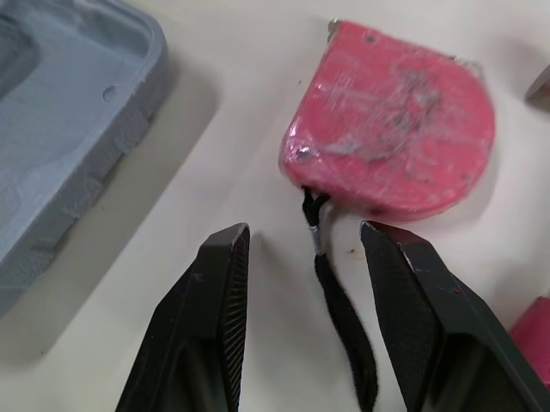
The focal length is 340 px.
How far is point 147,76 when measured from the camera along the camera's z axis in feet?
0.359

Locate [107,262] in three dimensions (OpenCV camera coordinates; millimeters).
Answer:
(-55, 18, 109)

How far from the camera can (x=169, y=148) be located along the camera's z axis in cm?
11.8

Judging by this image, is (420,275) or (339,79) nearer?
(420,275)

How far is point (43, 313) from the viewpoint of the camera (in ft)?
0.344

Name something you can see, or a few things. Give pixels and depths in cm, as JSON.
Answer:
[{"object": "pink tape measure", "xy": [392, 154], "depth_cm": 9.9}]

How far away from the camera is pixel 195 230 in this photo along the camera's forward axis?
111mm

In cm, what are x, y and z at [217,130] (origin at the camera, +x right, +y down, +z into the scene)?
(-2.1, -2.7, 11.9)

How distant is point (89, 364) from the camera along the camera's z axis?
0.101 metres

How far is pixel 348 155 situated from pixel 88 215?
0.286ft

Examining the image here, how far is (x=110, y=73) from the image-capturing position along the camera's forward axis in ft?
0.402

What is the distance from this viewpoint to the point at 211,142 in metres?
0.118

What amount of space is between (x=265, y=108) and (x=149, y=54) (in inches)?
1.65

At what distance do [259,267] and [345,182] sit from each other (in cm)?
3.7

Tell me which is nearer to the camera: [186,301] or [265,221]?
[186,301]

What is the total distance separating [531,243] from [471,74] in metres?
0.057

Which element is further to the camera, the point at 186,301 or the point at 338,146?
the point at 338,146

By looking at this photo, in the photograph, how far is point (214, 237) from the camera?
0.315ft
